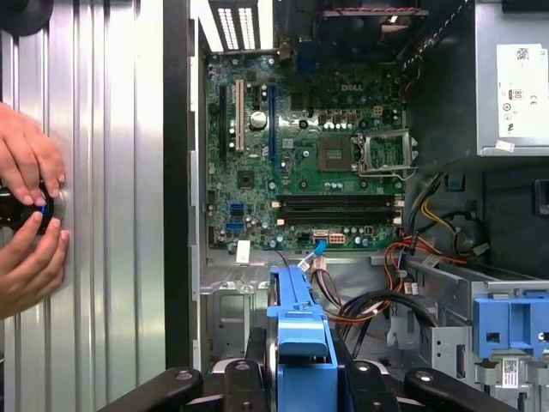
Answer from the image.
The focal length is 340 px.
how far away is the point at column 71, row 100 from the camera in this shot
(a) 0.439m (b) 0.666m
a
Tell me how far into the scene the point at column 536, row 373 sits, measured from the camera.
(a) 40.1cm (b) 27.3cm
b
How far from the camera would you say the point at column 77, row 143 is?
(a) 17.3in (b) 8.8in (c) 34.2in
a
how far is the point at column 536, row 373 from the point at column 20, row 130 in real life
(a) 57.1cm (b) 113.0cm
a
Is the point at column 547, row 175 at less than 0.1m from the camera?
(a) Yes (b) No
b
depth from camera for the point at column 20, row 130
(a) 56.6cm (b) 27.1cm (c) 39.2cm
c
